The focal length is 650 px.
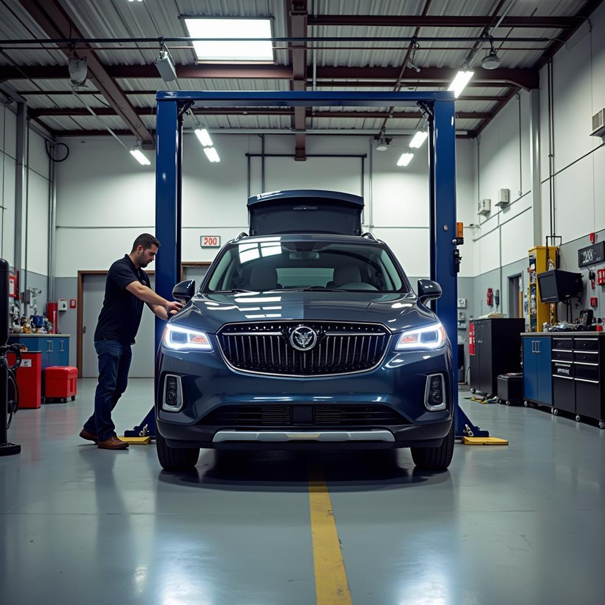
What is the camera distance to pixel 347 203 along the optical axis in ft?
23.1

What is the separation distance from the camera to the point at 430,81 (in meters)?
12.4

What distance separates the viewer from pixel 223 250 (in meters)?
4.97

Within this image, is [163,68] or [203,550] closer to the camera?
[203,550]

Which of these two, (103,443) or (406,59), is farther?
(406,59)

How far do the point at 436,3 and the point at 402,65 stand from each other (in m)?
2.03

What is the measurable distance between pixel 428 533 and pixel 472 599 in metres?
0.74

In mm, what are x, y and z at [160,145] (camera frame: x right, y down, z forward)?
(-1235, -1371, 5668)

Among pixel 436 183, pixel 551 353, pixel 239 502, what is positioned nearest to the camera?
pixel 239 502

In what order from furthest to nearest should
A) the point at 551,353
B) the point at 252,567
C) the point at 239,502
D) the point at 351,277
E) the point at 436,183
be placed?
the point at 551,353
the point at 436,183
the point at 351,277
the point at 239,502
the point at 252,567

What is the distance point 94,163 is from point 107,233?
181 cm

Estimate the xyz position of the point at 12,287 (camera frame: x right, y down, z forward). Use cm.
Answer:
(-580, -31, 1300)

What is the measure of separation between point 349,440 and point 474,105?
12.4m

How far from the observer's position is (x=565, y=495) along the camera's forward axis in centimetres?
362

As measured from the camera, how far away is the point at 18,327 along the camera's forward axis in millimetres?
11197

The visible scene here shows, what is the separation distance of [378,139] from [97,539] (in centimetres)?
1421

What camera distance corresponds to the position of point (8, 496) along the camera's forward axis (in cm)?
361

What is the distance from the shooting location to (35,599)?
2113mm

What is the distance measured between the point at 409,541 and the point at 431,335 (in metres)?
1.38

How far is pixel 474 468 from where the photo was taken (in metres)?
4.38

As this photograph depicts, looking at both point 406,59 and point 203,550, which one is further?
point 406,59

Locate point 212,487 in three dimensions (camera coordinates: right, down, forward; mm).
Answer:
(-517, 1068, 3759)

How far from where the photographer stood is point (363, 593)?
2162 millimetres
